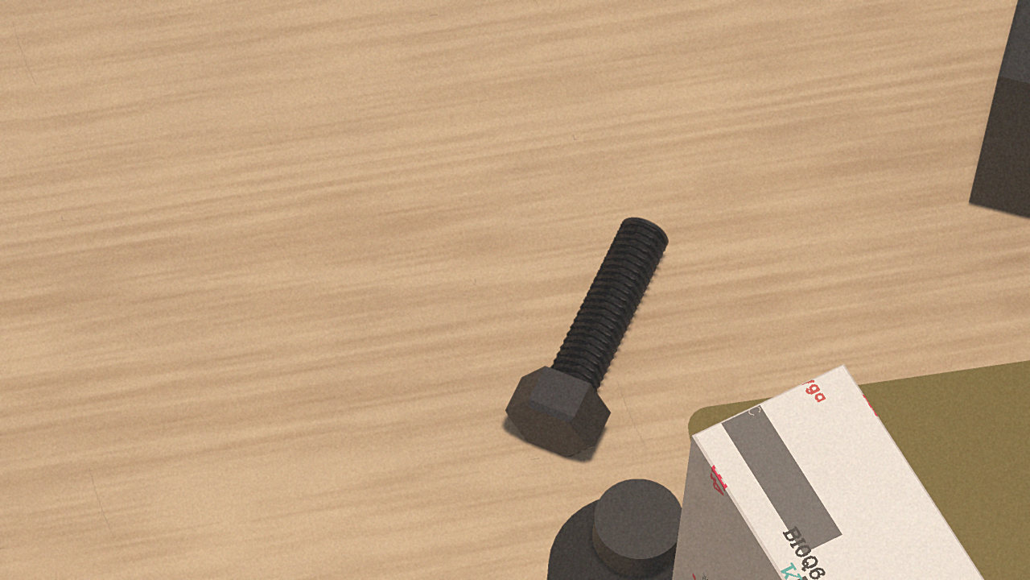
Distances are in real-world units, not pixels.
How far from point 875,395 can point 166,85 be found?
30.0cm

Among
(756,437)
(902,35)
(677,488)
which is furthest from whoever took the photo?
(902,35)

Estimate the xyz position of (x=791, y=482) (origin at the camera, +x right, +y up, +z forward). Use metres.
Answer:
(0.082, -0.057, 1.275)

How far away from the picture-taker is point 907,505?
4.175 ft

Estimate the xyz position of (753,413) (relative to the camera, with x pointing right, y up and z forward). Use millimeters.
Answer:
(72, -37, 1286)

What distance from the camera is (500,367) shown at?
160.0cm

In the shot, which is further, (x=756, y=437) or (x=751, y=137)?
(x=751, y=137)

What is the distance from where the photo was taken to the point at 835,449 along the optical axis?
50.45 inches

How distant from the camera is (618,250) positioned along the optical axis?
1602mm

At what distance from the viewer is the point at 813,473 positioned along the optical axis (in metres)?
1.277

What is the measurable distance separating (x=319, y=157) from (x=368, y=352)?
0.287 feet

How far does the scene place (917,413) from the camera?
1595 mm

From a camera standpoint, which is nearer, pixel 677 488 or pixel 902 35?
pixel 677 488

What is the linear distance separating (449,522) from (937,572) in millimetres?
340

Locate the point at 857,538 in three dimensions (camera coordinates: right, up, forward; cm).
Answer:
(10.1, -7.3, 126.7)

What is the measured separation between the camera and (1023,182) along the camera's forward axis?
1617mm

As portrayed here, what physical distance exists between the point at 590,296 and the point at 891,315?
117 mm

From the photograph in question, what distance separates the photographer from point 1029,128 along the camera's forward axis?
1.585 m

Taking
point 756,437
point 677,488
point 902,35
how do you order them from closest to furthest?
1. point 756,437
2. point 677,488
3. point 902,35

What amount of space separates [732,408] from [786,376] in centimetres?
2.5

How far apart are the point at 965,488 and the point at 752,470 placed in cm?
31.8

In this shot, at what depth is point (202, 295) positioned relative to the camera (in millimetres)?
1612
